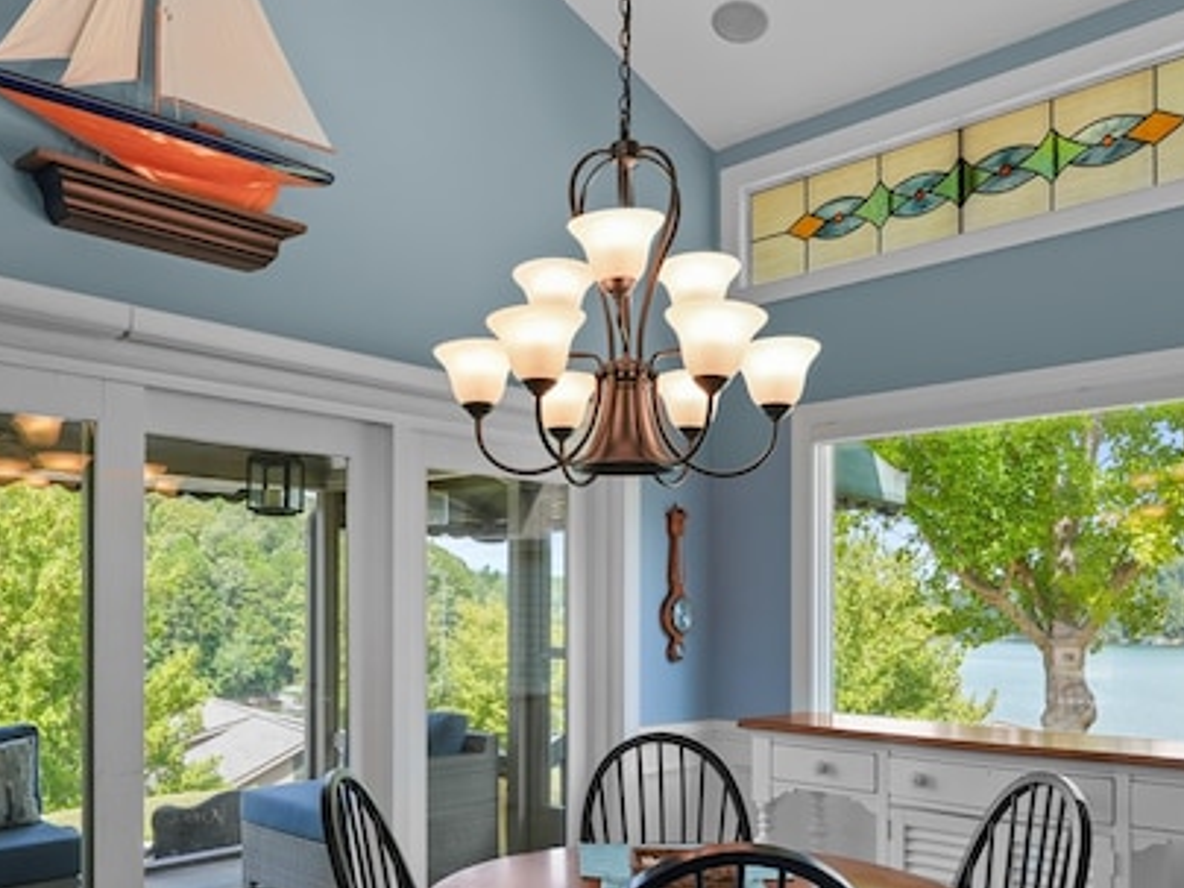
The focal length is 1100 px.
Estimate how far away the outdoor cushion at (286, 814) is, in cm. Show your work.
Edges: (240, 810), (320, 810)
True span ≈ 23.0 cm
Span in the image = 320 - 240 = 80 px
Distance = focal length * true span / span in the image = 1100 * 23.0 / 80 = 316.2 cm
